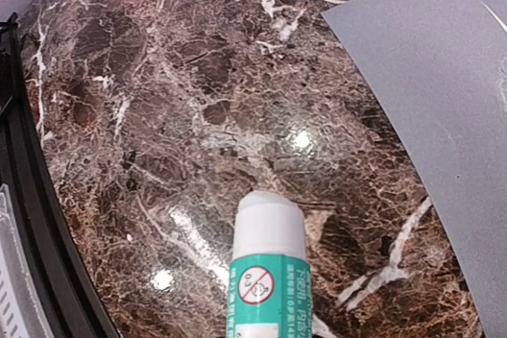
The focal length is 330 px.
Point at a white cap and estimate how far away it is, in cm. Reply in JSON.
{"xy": [270, 228], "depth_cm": 8.5}
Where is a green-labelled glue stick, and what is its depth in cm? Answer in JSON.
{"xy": [270, 283], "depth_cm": 7.7}
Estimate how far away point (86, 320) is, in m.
0.173
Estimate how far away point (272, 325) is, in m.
0.072
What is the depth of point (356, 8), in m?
0.170
